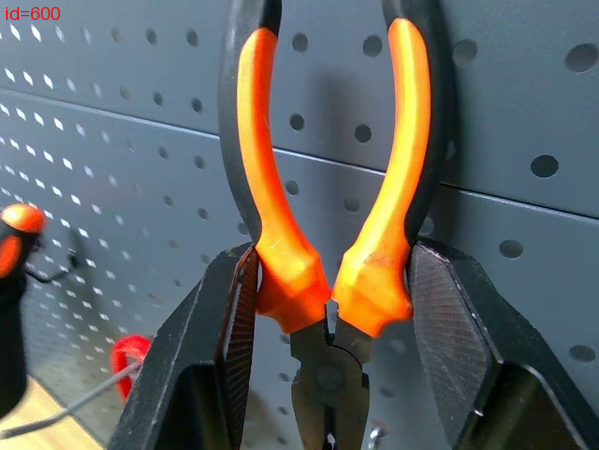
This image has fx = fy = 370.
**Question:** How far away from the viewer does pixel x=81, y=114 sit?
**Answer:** Around 19.7 cm.

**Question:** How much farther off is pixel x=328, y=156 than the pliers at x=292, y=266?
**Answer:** Pixel x=328, y=156 sits 4.2 cm further back.

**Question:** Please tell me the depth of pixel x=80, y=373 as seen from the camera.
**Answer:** Estimated at 33.8 cm.

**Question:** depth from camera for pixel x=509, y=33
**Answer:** 8.9 cm.

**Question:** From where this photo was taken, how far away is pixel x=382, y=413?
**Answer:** I'd say 15.9 cm.

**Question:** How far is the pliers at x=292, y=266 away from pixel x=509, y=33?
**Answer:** Straight line: 7.8 cm.

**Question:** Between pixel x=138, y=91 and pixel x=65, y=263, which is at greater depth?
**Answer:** The farther one is pixel x=65, y=263.

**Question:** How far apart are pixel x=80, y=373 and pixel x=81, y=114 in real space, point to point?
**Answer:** Straight line: 25.6 cm.

